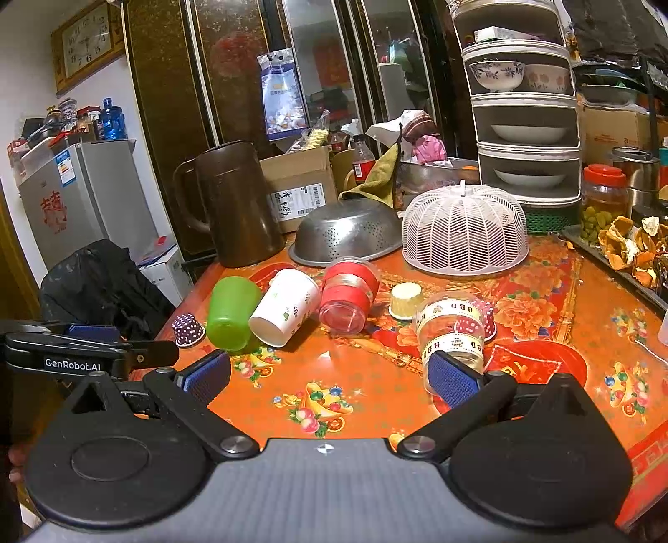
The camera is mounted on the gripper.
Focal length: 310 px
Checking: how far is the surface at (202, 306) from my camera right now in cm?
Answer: 51.6
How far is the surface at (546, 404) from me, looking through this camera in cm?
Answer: 6.4
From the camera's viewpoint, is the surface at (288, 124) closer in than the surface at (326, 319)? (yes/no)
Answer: no
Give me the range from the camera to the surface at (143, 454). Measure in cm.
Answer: 4.6
